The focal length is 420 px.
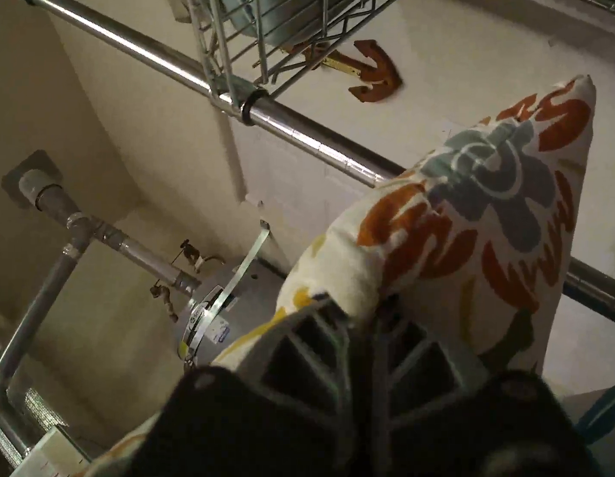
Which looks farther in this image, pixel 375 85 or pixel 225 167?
pixel 225 167

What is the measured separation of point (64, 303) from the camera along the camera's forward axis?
106.16 inches

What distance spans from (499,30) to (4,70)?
2240 millimetres

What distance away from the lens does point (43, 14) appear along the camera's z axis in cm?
187.9

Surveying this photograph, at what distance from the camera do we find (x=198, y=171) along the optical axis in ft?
6.826

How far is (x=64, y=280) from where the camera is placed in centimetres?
208.0

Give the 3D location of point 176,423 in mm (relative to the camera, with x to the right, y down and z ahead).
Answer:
(-23, 32, 76)

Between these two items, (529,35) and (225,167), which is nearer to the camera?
(529,35)

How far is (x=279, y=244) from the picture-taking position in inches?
84.53

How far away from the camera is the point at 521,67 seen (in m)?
0.684

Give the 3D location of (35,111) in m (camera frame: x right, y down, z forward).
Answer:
(-1.461, -0.642, 2.150)

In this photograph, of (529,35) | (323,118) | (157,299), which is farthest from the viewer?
(157,299)

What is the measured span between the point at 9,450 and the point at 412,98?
2155mm

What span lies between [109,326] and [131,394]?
439 mm

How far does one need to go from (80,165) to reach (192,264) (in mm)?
916

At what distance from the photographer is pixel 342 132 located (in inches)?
45.34

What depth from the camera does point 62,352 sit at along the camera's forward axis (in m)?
2.569

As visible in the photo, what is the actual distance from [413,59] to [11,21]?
1978 mm

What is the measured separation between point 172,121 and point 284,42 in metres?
1.604

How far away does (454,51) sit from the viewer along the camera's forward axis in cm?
74.4

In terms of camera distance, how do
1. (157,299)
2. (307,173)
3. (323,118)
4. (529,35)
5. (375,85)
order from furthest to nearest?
1. (157,299)
2. (307,173)
3. (323,118)
4. (375,85)
5. (529,35)

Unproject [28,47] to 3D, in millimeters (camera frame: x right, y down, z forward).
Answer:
(-1395, -899, 1918)

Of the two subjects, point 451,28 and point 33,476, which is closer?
point 451,28
